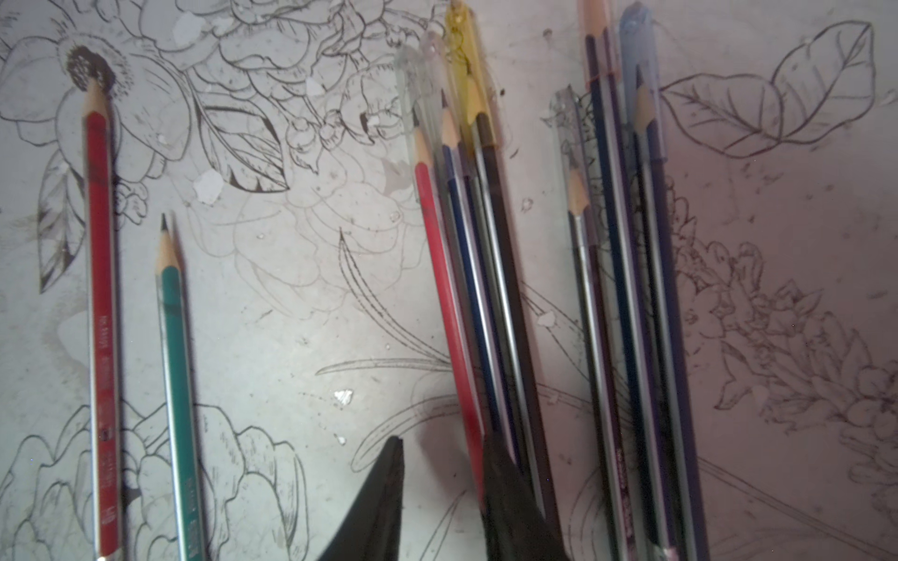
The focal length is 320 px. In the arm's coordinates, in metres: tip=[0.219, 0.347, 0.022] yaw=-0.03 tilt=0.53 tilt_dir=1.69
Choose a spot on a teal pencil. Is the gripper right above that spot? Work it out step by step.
Teal pencil: pixel (170, 287)
Where the gripper would land: (446, 436)
Offset right in the picture ≈ -0.098 m
Offset up in the picture ≈ 0.047 m
Picture right, in the arm's axes = (cos(yaw), sin(yaw)) = (cos(-0.03), sin(-0.03)) = (1.000, -0.030)
Picture up, in the arm's axes = (-sin(yaw), cos(yaw)) = (0.030, 1.000)
Move = offset right * picture right + offset up * picture up = -0.098 * (1.000, -0.030) + 0.047 * (0.030, 1.000) = (-0.097, 0.050) m
New position = tip + move = (0.219, 0.347) + (-0.097, 0.050) = (0.122, 0.397) m
Distance to move = sqrt((-0.097)^2 + 0.050^2) = 0.109 m
Lined up (within 0.02 m)? 0.109 >= 0.02, so no
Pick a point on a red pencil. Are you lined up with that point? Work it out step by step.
Red pencil: pixel (98, 156)
Where the gripper would land: (446, 436)
Offset right in the picture ≈ -0.129 m
Offset up in the picture ≈ 0.091 m
Picture right, in the arm's axes = (cos(yaw), sin(yaw)) = (cos(-0.03), sin(-0.03)) = (1.000, -0.030)
Picture up, in the arm's axes = (-sin(yaw), cos(yaw)) = (0.030, 1.000)
Move = offset right * picture right + offset up * picture up = -0.129 * (1.000, -0.030) + 0.091 * (0.030, 1.000) = (-0.126, 0.095) m
New position = tip + move = (0.219, 0.347) + (-0.126, 0.095) = (0.093, 0.442) m
Distance to move = sqrt((-0.126)^2 + 0.095^2) = 0.158 m
Lined up (within 0.02 m)? 0.158 >= 0.02, so no
